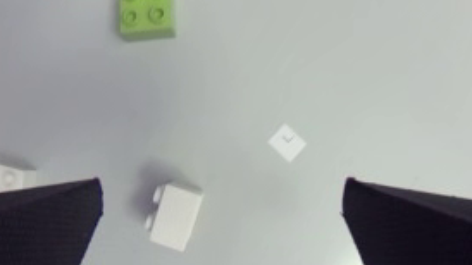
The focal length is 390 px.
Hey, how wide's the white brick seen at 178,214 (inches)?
0.9in

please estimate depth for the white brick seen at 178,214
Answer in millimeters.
194mm

